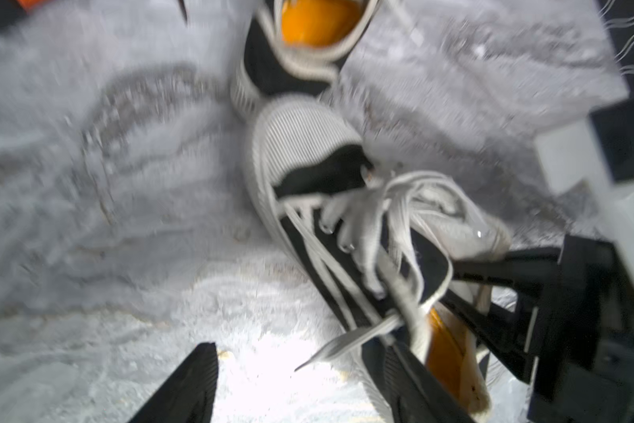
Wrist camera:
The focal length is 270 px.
Are my jaws positioned on the right of the orange insole at x=323, y=16? (yes/no)
Answer:
No
Okay, so there's the shoe at x=374, y=230. Is the orange insole at x=323, y=16 farther from the camera than that, or closer?
Answer:
Farther
Would you say the claw sits to the left of the shoe at x=374, y=230? (yes/no)
Answer:
Yes
To get the orange insole at x=323, y=16 to the shoe at x=374, y=230, which way does it have to go in the frame: down or up?
Answer:
Down
